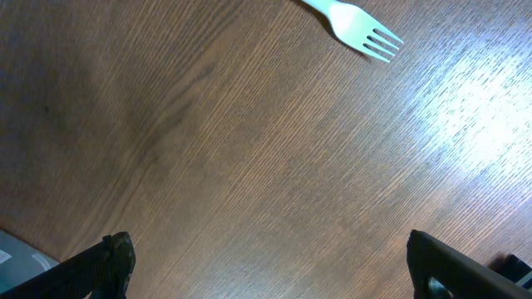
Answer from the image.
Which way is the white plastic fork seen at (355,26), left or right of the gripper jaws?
right
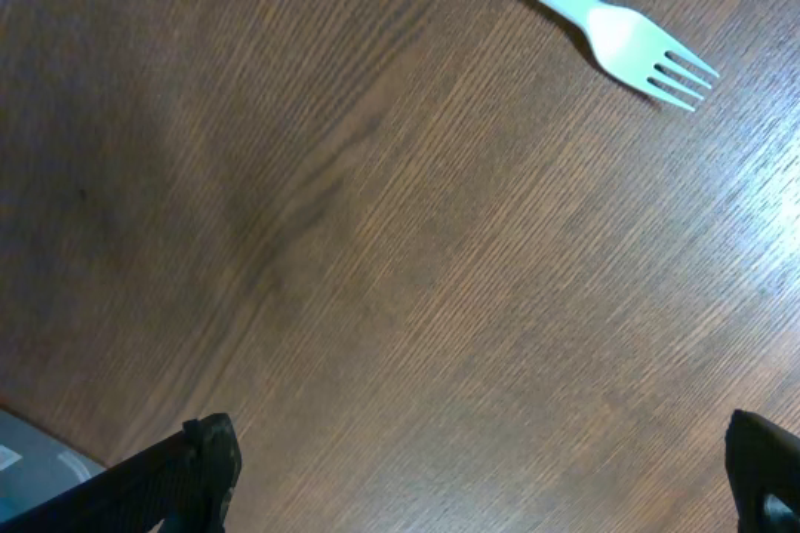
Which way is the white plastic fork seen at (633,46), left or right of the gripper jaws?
right
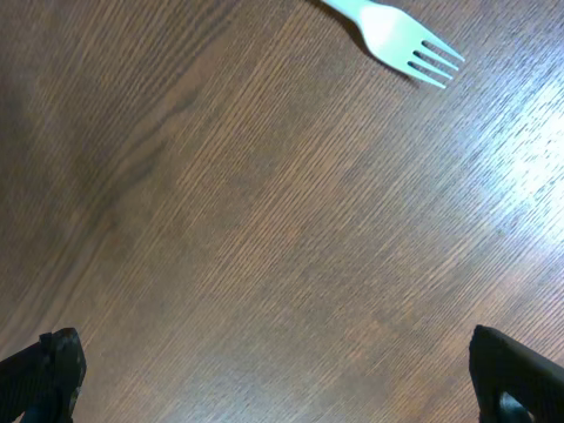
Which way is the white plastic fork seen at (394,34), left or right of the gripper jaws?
right
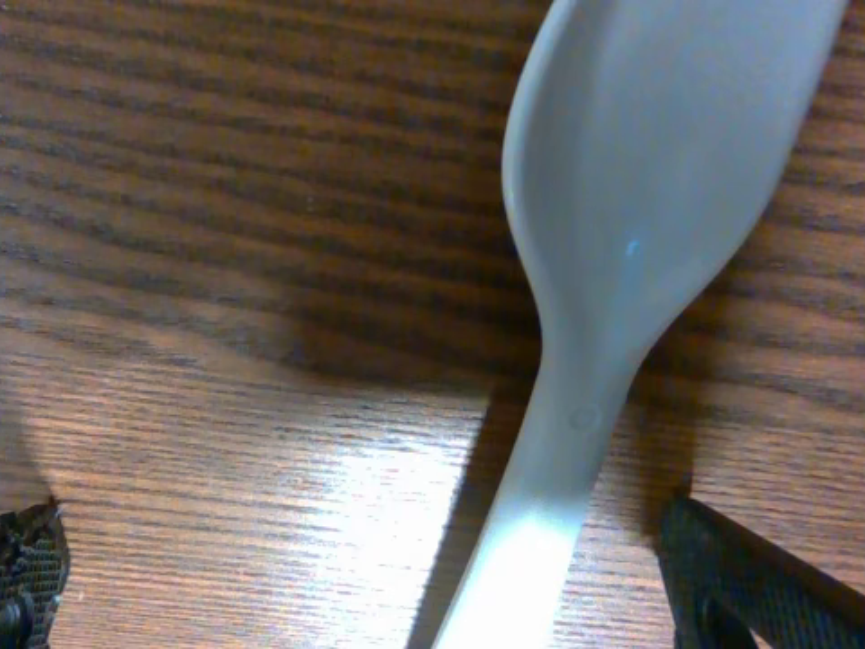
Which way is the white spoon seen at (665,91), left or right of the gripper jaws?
right
